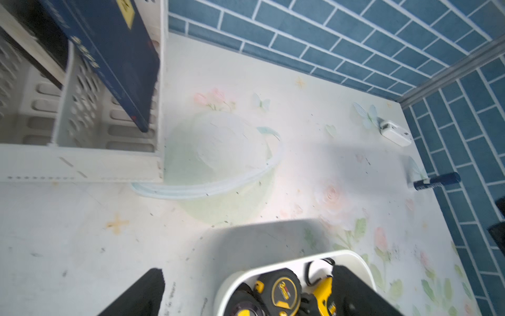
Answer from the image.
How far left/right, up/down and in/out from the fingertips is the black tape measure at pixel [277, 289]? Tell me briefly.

It's 42mm right, 154mm down and 83mm forward.

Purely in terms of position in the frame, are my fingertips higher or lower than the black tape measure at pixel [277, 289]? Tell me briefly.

In the frame, the fingertips appear higher than the black tape measure at pixel [277, 289].

